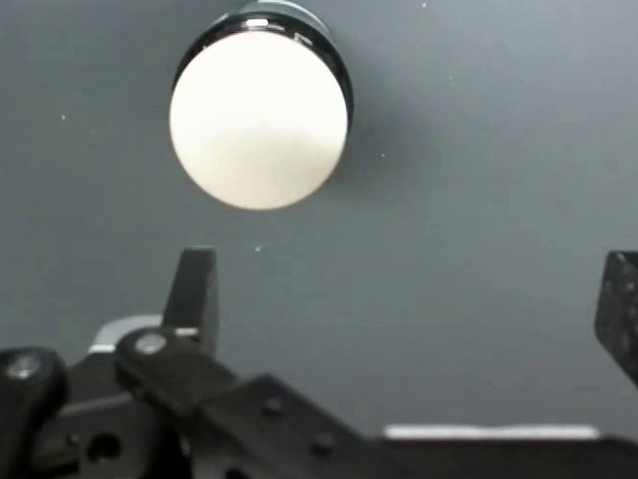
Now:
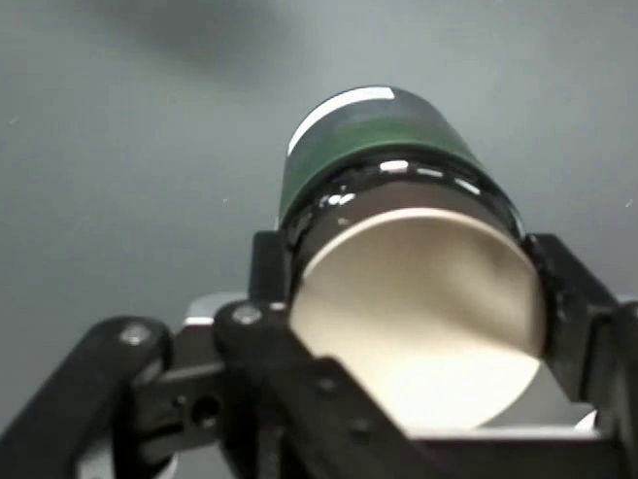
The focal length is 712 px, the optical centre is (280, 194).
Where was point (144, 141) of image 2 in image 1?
[596, 6]
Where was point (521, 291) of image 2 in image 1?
moved
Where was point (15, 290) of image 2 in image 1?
[436, 237]
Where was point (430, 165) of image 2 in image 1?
moved
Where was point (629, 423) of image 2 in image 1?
on the gripper
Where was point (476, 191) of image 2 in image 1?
moved
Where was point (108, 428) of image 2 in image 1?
on the gripper
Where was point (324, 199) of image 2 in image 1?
moved
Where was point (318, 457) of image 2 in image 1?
on the gripper
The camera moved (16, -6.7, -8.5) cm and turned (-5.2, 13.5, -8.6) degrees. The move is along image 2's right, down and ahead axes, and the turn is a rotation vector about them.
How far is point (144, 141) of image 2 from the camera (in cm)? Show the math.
Match in image 1: (596, 6)
Lens distortion: small
With the camera's turn undone = (596, 6) rotated by (5.2, -13.5, 8.6) degrees = (444, -12)
Shift in x = 444 - 144 = 300 px
Pixels from centre = 444 - 280 = 164 px
Depth = (focal length · move right - pixels from centre · move ahead) / shift = (712 · 16 - 164 · (-8.5)) / 300 = (11392 - (-1394)) / 300 = 12786 / 300 = 42.6 cm
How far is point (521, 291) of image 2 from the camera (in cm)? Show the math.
Match in image 1: it moved, so can't triangulate
Depth ≈ 14.7 cm
